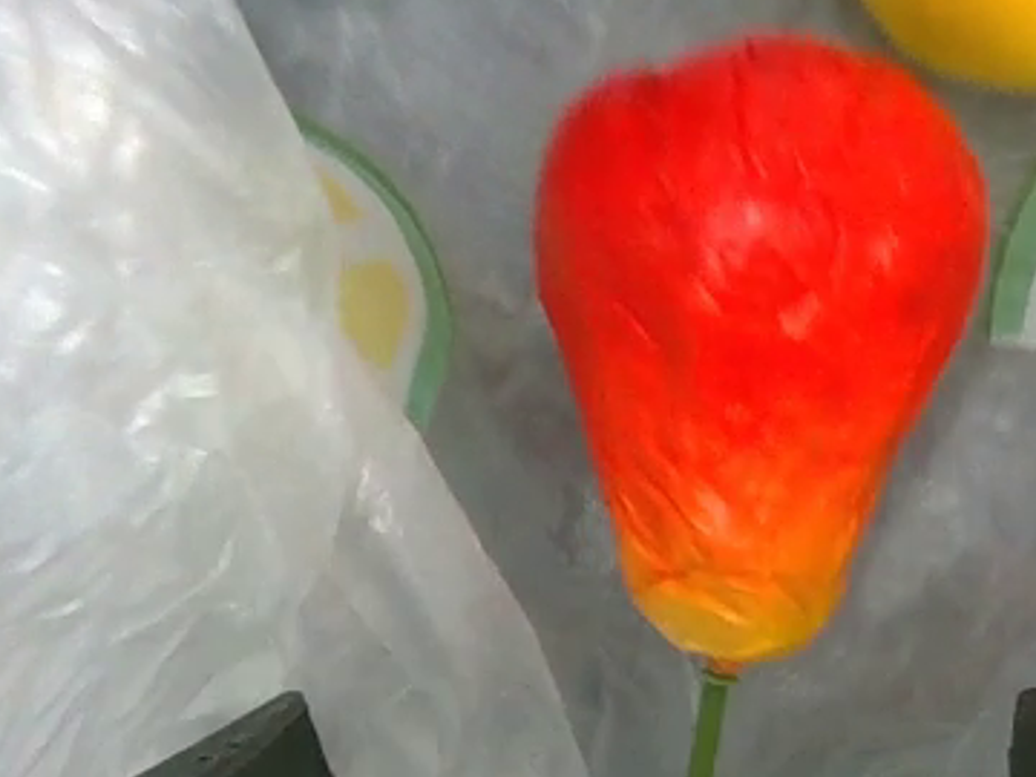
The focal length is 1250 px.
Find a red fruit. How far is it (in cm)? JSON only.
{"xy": [758, 338], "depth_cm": 15.0}
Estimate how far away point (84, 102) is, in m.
0.183
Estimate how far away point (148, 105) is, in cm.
18.4
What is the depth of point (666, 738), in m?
0.193
